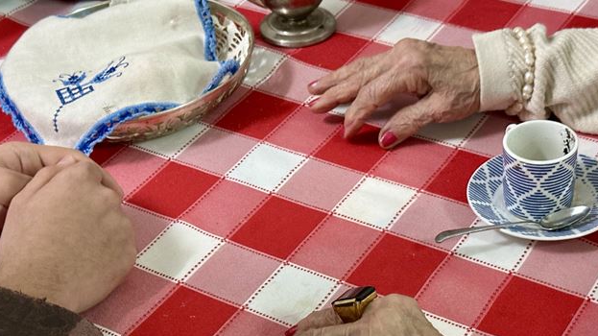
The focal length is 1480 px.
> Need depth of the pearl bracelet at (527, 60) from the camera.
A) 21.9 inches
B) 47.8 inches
B) 47.8 inches
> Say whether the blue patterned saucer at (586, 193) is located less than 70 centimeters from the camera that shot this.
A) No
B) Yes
A) No
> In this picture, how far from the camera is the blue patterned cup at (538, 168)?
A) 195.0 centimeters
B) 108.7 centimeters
B) 108.7 centimeters
